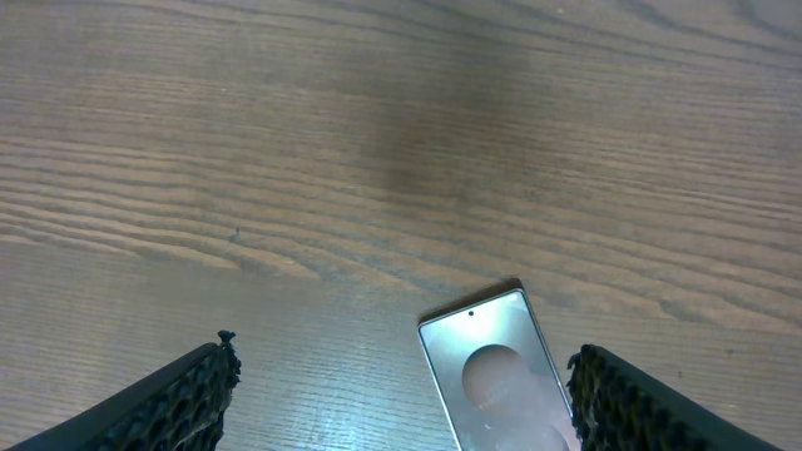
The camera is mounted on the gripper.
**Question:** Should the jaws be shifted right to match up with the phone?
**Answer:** Yes.

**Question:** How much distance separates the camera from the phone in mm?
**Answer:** About 272 mm.

